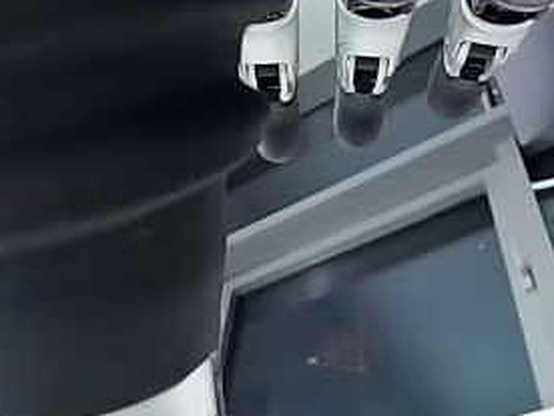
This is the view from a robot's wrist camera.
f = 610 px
> Camera-to-surface at <191, 59> range?
[A] 149 millimetres [B] 44 millimetres [C] 66 millimetres [D] 99 millimetres
C
> Please determine how far apart the surface at <123, 328> and the surface at <87, 284> are.
6 millimetres.
> How far away does the surface at <123, 328> sit from the point where this was shot?
[A] 255 millimetres [B] 62 millimetres [C] 126 millimetres
B
> Distance between the surface at <233, 125> and the surface at <191, 59> please
8 millimetres.
> Less than 140 millimetres between the lens and the surface at <105, 135>?
[A] Yes [B] No
A
